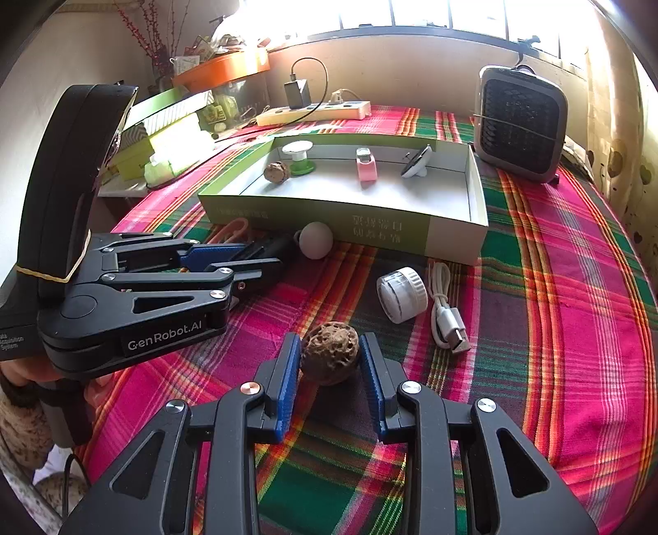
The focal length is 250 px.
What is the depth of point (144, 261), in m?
0.13
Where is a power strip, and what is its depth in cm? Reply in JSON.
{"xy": [334, 112], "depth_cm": 42.2}
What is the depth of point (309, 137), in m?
0.28
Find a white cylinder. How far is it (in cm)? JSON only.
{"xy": [401, 294], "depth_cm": 12.4}
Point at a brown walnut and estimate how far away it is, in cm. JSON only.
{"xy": [329, 354], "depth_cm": 10.4}
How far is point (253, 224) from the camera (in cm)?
21.1
